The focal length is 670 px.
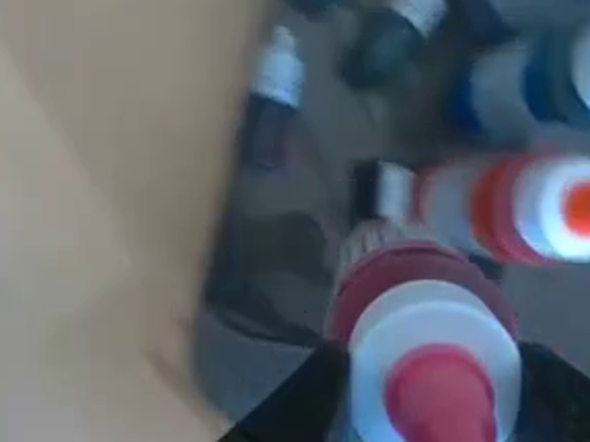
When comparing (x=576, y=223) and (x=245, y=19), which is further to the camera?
(x=245, y=19)

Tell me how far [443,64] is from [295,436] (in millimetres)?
230

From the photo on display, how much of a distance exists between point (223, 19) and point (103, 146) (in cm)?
6.4

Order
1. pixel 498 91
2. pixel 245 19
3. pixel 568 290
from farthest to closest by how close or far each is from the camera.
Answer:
pixel 568 290 > pixel 245 19 > pixel 498 91

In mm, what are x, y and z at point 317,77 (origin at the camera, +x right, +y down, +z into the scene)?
(10, -55, 263)

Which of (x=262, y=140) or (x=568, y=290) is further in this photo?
(x=568, y=290)

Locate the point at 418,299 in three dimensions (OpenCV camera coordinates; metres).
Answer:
(0.017, 0.011, 0.093)

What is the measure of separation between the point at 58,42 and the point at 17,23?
0.55 inches

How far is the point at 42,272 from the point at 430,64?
0.552 ft

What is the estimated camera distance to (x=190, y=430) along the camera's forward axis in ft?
0.866

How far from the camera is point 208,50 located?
25.7cm

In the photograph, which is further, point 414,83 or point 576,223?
point 414,83

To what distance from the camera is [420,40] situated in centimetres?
25.9

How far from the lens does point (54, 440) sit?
25.6 centimetres

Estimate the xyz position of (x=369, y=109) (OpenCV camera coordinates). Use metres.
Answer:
(0.030, -0.044, 0.268)

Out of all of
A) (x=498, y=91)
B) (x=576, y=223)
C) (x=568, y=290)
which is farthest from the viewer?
(x=568, y=290)

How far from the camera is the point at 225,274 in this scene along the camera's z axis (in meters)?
0.263

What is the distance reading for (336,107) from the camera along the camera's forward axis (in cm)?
26.6

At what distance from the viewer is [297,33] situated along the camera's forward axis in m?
0.261

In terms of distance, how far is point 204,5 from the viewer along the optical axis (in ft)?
0.838

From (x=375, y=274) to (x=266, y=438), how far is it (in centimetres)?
5.1

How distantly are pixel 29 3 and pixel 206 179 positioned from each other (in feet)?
0.276

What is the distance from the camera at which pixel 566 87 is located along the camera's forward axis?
20.1 centimetres
